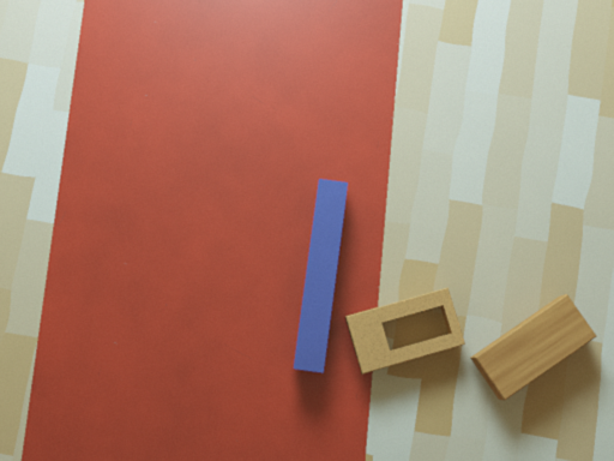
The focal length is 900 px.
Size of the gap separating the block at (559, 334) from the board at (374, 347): 0.9 centimeters
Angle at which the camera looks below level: 81°
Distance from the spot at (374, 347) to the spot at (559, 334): 10.8 centimeters
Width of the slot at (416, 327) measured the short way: 1.7 centimeters
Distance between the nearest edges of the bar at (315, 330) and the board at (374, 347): 0.9 centimeters
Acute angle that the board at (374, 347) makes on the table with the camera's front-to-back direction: 75°
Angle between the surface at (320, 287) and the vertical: 90°
